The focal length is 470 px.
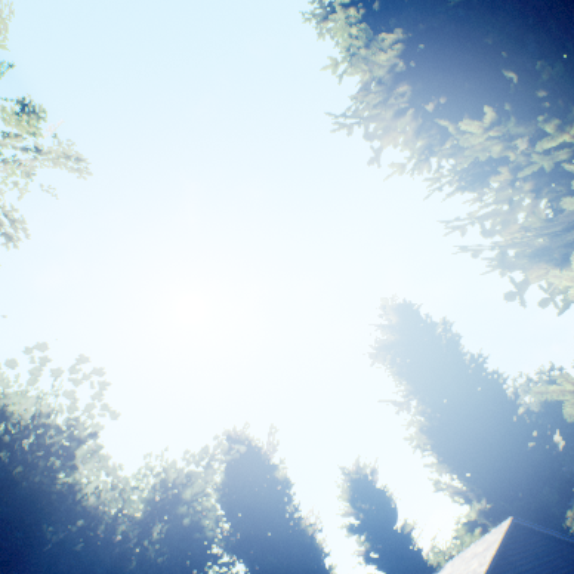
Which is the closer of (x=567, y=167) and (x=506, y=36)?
(x=567, y=167)

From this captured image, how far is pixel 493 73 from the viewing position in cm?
779

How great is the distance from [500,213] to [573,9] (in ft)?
11.2

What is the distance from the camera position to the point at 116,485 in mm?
27623

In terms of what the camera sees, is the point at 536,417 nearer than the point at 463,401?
Yes

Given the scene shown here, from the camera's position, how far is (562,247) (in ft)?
20.0

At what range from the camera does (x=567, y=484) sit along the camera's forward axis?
84.3ft

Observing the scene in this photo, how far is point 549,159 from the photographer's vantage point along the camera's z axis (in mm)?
5594

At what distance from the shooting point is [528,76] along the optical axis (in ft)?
20.9

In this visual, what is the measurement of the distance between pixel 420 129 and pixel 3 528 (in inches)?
957

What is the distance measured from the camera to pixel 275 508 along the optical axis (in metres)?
29.8

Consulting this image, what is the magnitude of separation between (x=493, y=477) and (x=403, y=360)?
9.55 meters

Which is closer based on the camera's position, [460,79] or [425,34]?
[425,34]

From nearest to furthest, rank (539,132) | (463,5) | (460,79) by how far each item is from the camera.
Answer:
(539,132) → (463,5) → (460,79)

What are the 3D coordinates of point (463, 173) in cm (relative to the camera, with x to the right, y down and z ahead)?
(333, -210, 864)

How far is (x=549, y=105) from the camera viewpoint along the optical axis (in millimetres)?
6142

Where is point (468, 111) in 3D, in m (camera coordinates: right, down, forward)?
(3.23, -3.08, 8.18)

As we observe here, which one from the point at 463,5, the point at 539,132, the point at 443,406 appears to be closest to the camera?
the point at 539,132

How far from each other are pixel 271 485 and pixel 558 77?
28798mm

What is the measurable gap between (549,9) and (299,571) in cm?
2863

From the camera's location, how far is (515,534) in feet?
68.5

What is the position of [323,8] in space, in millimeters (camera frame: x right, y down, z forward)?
(965, -6886, 11887)

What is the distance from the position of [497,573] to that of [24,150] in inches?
839
